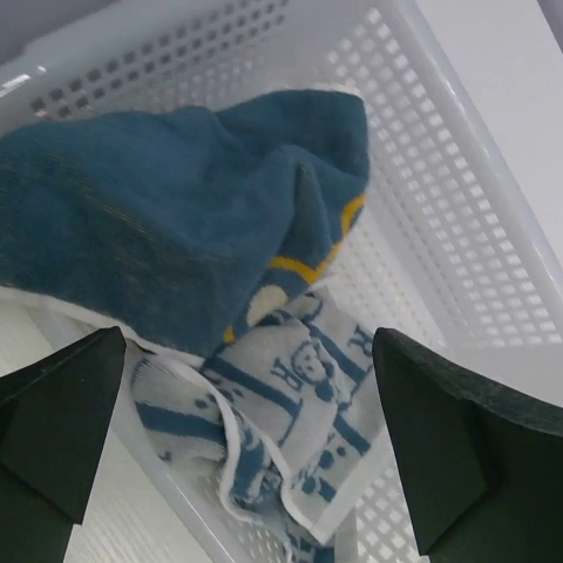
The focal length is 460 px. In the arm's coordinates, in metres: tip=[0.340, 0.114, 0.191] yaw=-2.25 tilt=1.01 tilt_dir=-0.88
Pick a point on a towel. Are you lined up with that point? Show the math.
Towel: at (170, 228)
Going straight down, the gripper lands at: (202, 334)
Error right in the picture ≈ -0.018 m
Error up in the picture ≈ 0.051 m
Picture right, in the arm's axes = (cos(yaw), sin(yaw)) = (cos(-2.25), sin(-2.25)) = (-0.628, -0.778)
Picture up, in the arm's axes = (-sin(yaw), cos(yaw)) = (0.778, -0.628)
Move = error right * picture right + error up * picture up = -0.018 * (-0.628, -0.778) + 0.051 * (0.778, -0.628) = (0.051, -0.018) m
Goal = tip + move = (0.340, 0.114) + (0.051, -0.018) = (0.391, 0.096) m
Length of the move = sqrt(0.051^2 + (-0.018)^2) = 0.054 m
Lined up (within 0.02 m)? 0.054 >= 0.02, so no
